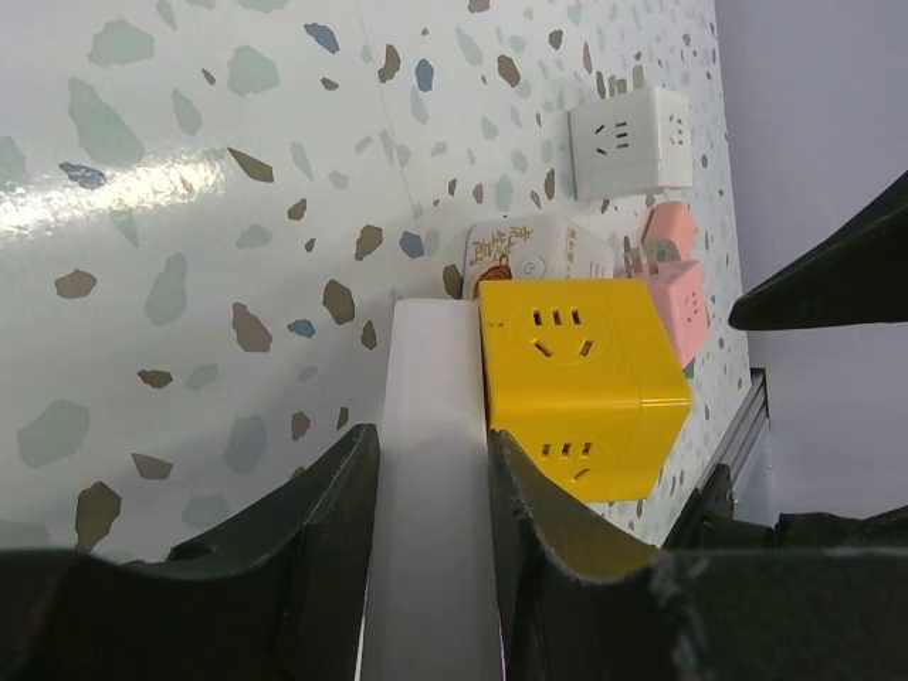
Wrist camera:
For the white cube seen at <629, 138> to end up horizontally centred in the image, which way sideways does it need to move?
Left
With respect to the yellow cube seen at <588, 389>, does the white cube seen at <629, 138> appear down or up in the frame?
Up
i need to know: does the yellow cube seen at <588, 389> go farther from the camera or closer to the camera when it's moved to the white cube seen at <629, 138>?
Farther
